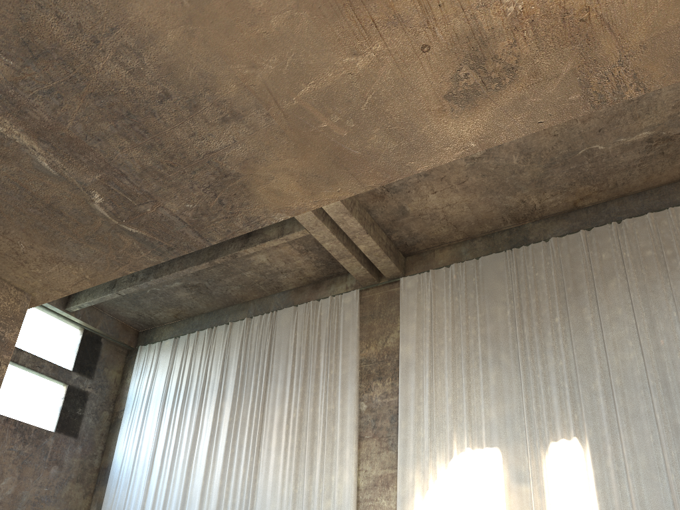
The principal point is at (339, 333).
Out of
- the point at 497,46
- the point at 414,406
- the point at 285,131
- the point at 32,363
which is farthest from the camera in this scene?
the point at 32,363

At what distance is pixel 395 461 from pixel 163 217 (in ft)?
28.6

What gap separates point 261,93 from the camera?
323 centimetres

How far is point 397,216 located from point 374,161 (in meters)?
9.25

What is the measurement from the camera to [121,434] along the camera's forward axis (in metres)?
16.4

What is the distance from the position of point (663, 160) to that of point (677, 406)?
183 inches

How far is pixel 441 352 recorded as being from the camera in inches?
482

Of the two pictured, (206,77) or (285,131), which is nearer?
(206,77)

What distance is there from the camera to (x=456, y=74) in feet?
10.0

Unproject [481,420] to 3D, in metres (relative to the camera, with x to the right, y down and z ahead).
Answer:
(2.71, 1.66, 11.16)

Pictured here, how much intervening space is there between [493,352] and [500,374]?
1.63 feet

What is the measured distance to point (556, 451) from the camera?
1022cm

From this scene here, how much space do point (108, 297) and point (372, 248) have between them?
738 centimetres

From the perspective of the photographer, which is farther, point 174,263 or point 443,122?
point 174,263

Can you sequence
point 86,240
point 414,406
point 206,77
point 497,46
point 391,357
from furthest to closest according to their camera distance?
1. point 391,357
2. point 414,406
3. point 86,240
4. point 206,77
5. point 497,46

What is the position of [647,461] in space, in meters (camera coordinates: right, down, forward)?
(4.96, 2.07, 9.42)

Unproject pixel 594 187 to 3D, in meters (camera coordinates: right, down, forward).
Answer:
(5.06, -2.91, 11.60)

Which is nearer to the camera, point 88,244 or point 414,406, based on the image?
point 88,244

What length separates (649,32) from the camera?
2.80 meters

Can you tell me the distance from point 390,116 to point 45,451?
1499cm

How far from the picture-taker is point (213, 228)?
14.2ft

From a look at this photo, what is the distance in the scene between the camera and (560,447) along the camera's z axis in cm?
1019

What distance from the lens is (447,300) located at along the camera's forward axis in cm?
1268
